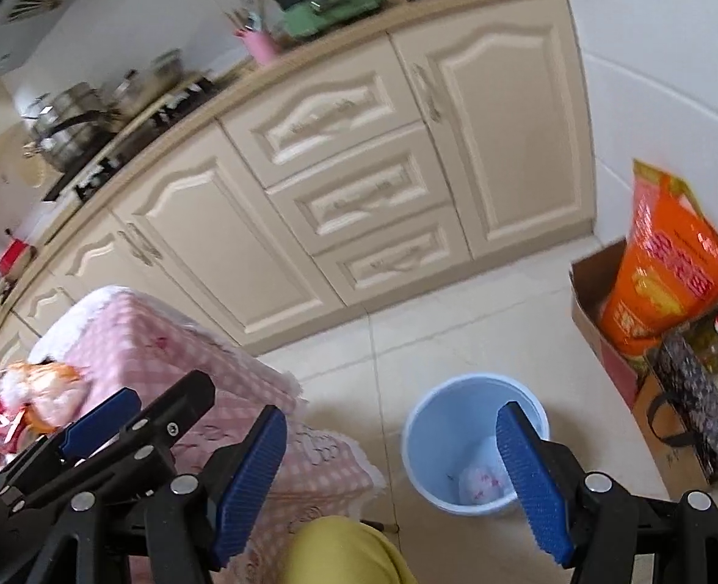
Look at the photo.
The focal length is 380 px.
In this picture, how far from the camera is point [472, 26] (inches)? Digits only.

24.1

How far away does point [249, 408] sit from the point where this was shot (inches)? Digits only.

15.4

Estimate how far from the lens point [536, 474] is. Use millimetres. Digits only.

77

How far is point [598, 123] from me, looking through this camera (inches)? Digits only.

28.1

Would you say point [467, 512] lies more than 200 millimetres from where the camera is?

yes

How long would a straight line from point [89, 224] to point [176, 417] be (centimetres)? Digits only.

104.3

